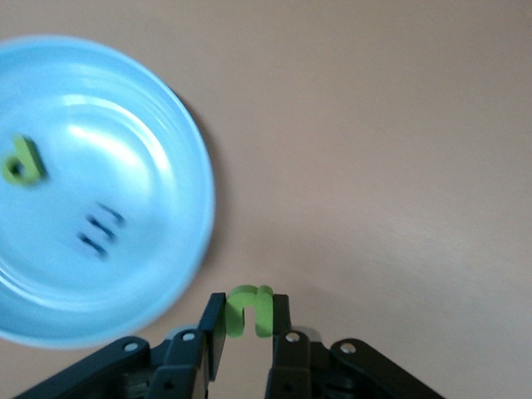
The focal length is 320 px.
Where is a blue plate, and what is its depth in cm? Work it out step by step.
Position in the image: (105, 236)
Edge pixels: (107, 47), (107, 340)
Span in pixels = 340 - 47 = 293 px
Physical span ≈ 19.0 cm
Depth = focal length * physical span / span in pixels = 320 * 19.0 / 293 = 20.8 cm
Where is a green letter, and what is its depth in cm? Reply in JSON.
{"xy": [244, 295], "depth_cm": 14.6}
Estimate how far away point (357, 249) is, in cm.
24.2
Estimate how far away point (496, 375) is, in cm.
25.1
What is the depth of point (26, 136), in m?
0.222
